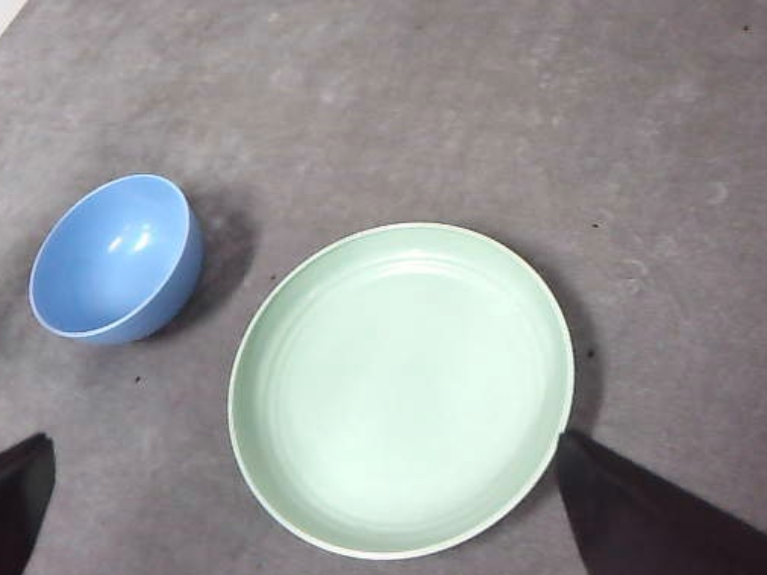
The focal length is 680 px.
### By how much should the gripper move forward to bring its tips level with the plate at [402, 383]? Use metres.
0.247

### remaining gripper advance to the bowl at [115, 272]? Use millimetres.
401

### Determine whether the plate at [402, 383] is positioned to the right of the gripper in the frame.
Yep.

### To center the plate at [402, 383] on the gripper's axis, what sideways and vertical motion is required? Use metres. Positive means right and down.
0.057, 0.123

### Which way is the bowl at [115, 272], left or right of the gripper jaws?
left

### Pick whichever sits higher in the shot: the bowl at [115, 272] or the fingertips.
The bowl at [115, 272].

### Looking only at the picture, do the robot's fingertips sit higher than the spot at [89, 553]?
Yep.

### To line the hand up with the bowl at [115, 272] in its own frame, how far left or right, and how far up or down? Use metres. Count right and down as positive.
-0.148, 0.110

